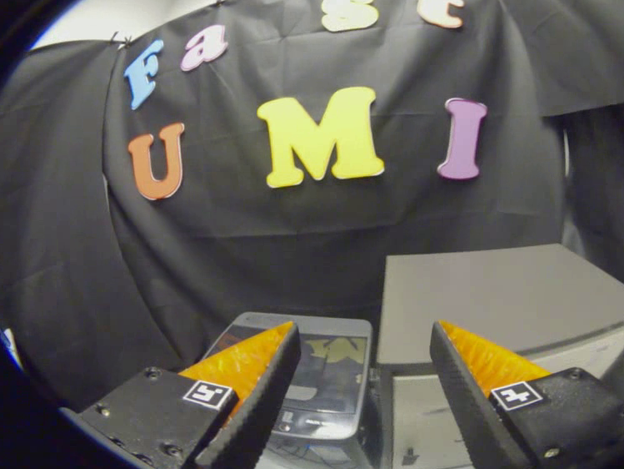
Depth of the black cloth wall at 331,244 from the viewer? Measure in cm. Answer in a sentence.
The depth at the black cloth wall at 331,244 is 80.1 cm.

Estimate the true distance between point 197,168 and the black cloth wall at 331,244. Measure in cm. Answer in a sentence.
In the real scene, point 197,168 and the black cloth wall at 331,244 are separated by 54.0 cm, point to point.

Guess how far point 162,219 is from the lens. Measure in cm. Answer in a sentence.
Seen from the camera, point 162,219 lies at a depth of 92.8 cm.

What's the distance between point 535,195 and point 592,199? Measure in cm. Tell me briefly.
The estimated distance from point 592,199 to point 535,195 is 19.8 cm.

Give an estimate of the distance between point 219,232 and point 255,203. Measure in cm. Answer in a sentence.
In the real scene, point 219,232 and point 255,203 are separated by 18.2 cm, point to point.

